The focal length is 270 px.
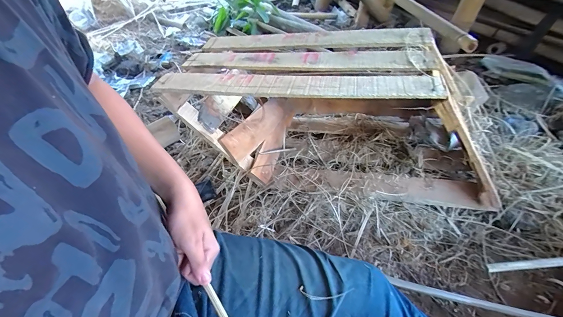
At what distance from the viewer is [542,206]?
2.115 feet

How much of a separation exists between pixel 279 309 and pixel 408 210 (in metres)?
0.46

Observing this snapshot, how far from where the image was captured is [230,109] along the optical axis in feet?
2.45

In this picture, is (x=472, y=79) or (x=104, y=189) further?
(x=472, y=79)

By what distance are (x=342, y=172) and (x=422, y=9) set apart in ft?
2.07

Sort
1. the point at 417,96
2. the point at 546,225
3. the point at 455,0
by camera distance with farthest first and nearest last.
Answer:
1. the point at 455,0
2. the point at 546,225
3. the point at 417,96

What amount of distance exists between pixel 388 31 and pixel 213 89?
19.08 inches

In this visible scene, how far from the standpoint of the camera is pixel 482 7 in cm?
130.5

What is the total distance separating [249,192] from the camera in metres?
0.76

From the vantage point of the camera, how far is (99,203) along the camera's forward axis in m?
0.22

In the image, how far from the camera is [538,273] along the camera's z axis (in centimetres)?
60.0

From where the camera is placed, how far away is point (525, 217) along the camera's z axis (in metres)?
0.66

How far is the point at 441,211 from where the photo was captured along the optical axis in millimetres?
681

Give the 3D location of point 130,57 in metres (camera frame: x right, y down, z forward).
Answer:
(-0.784, -0.522, 1.380)

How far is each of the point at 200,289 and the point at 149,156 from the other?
0.19m

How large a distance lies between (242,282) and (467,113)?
2.468ft

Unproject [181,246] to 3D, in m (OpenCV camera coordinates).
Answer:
(-0.124, 0.109, 0.329)

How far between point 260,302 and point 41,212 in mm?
286

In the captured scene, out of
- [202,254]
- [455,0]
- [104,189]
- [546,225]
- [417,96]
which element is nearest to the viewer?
[104,189]

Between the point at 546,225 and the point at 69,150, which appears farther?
the point at 546,225

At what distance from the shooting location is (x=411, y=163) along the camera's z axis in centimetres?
73.6

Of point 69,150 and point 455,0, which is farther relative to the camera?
point 455,0

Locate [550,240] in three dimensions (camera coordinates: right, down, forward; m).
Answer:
(0.637, 0.193, 0.630)
